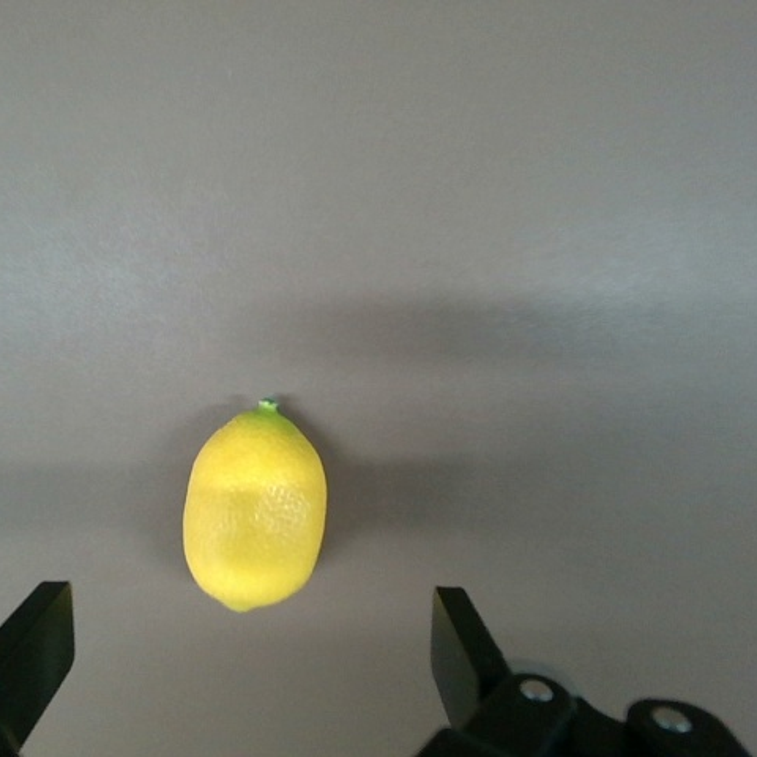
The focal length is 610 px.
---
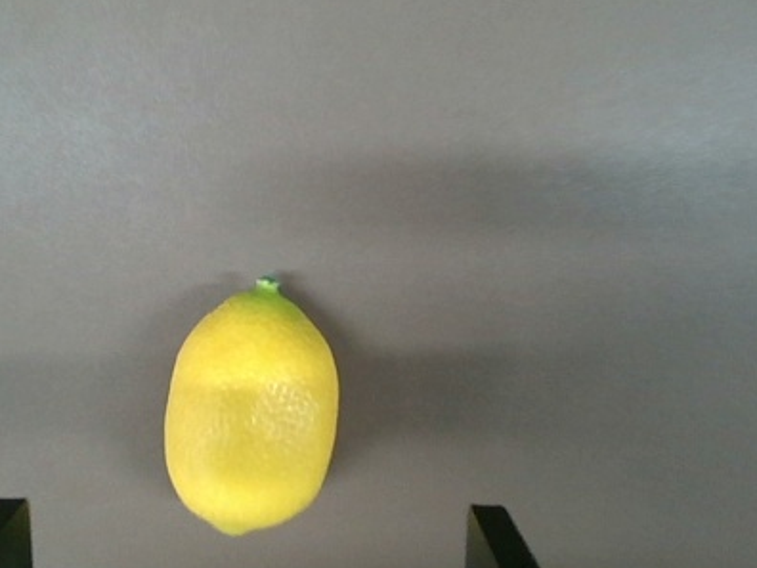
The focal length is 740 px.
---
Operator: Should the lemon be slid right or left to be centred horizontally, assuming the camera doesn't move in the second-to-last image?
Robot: right
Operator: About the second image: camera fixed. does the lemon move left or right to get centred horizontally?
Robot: right
